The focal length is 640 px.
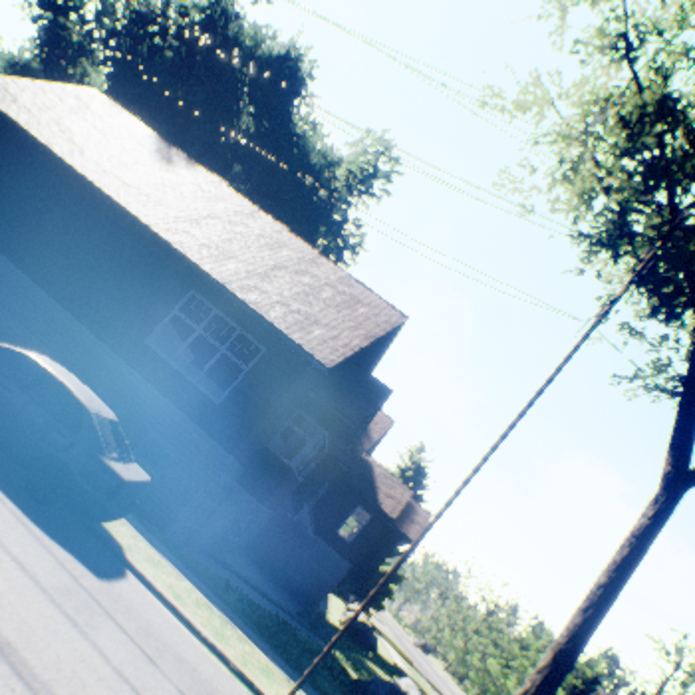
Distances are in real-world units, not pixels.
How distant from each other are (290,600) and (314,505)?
18.1 ft

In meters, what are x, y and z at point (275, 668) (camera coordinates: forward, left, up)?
(10.98, 1.33, -5.80)

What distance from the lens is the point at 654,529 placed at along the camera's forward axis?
14.5 meters

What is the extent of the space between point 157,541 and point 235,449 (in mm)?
4324

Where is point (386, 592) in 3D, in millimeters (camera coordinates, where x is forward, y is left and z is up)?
(53199, -2984, -20763)

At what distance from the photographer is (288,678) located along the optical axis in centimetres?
1121

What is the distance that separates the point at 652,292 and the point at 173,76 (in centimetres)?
3384

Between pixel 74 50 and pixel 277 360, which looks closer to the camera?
pixel 277 360

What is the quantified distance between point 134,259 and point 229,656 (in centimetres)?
1252

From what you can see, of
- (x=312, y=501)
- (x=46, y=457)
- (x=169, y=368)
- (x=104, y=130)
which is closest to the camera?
(x=46, y=457)

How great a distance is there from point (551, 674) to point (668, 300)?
10.0 metres

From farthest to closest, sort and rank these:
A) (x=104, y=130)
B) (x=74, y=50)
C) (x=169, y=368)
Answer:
1. (x=74, y=50)
2. (x=104, y=130)
3. (x=169, y=368)

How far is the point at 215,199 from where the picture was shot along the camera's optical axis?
23.0 m

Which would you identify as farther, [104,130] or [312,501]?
[312,501]

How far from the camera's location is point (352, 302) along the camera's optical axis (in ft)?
71.6

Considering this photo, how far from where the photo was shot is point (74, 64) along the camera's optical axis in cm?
4291

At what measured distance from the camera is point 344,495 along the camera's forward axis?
118 feet

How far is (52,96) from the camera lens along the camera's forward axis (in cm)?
2286

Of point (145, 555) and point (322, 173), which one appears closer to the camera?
point (145, 555)

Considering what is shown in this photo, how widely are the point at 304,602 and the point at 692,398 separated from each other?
24.3 meters

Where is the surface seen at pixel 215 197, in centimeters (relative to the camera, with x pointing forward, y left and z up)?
(2315, 494, 540)

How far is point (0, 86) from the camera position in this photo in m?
21.1

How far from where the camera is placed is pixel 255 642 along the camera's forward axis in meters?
11.6
